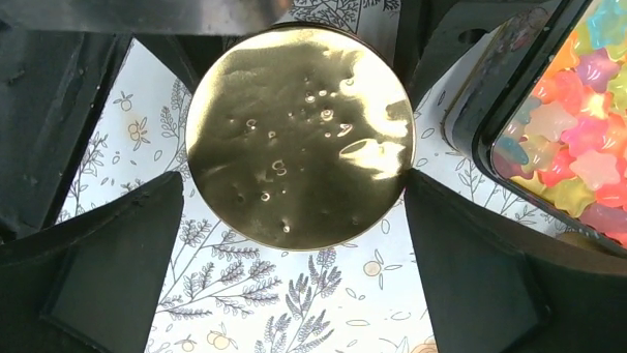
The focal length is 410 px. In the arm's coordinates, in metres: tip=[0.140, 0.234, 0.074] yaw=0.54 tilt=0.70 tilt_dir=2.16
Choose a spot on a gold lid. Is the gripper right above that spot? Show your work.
Gold lid: pixel (299, 126)
Going straight down, the gripper lands at: (292, 181)
Error right in the picture ≈ 0.003 m
Error up in the picture ≈ 0.022 m
Picture right, in the arm's axes = (cos(yaw), sin(yaw)) = (cos(0.54), sin(0.54)) = (0.858, 0.514)
Picture up, in the arm's axes = (-sin(yaw), cos(yaw)) = (-0.514, 0.858)
Move = error right · picture right + error up · picture up = 0.003 · (0.858, 0.514) + 0.022 · (-0.514, 0.858) = (-0.009, 0.020) m
Goal = tip + move = (0.140, 0.234) + (-0.009, 0.020) = (0.131, 0.254) m
Distance to move = √((-0.009)² + 0.020²) = 0.022 m
Lined up (within 0.02 m)? 0.022 ≥ 0.02, so no
